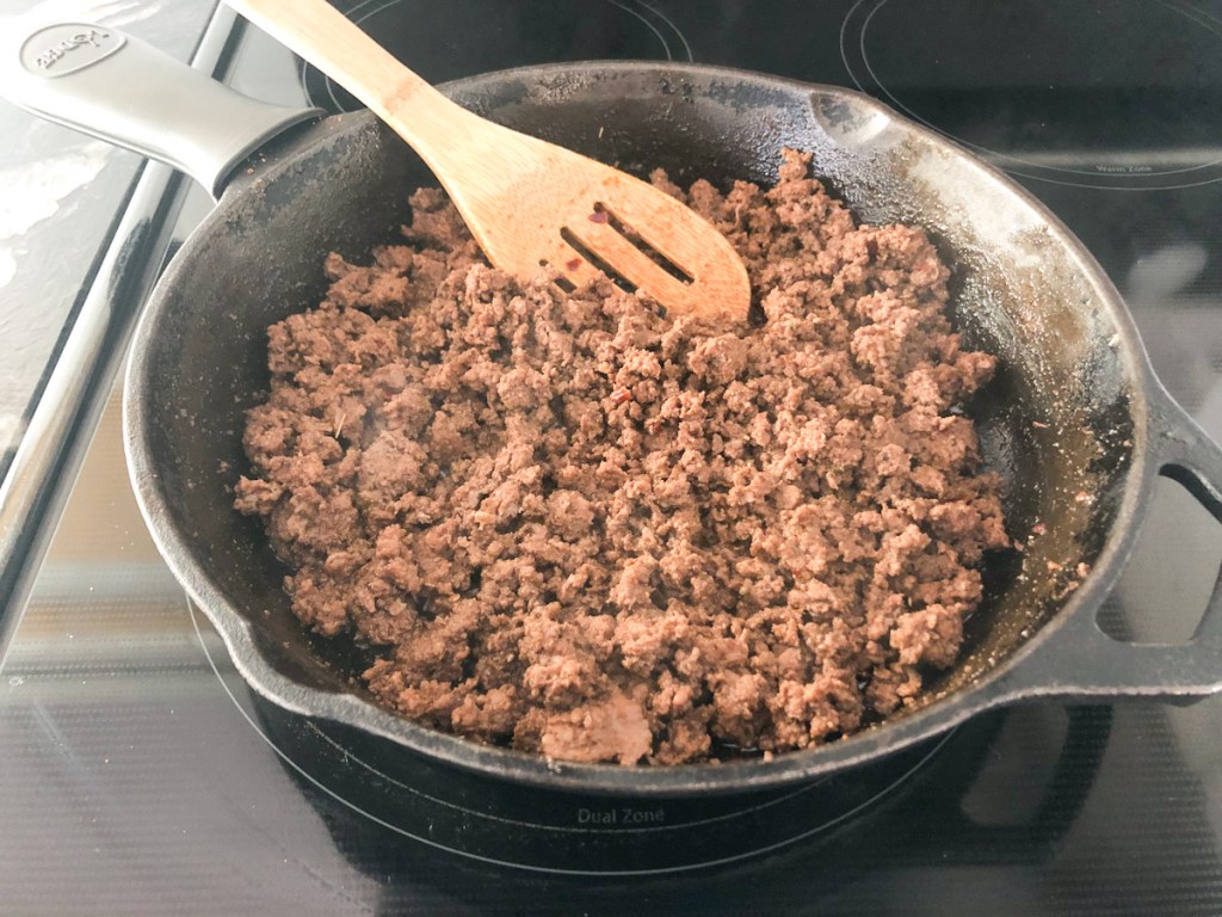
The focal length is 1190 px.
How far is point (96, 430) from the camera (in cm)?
38.1
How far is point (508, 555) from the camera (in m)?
0.34
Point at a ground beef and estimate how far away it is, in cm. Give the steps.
Location: (633, 488)
Endpoints: (242, 481), (994, 488)
Size in pixels = sqrt((994 - 242)^2 + (488 - 481)^2) = 752 px
Physical size: about 21.9 cm
Distance = focal length * physical size / size in pixels = 1190 * 21.9 / 752 = 34.7 cm
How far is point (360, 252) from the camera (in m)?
0.40
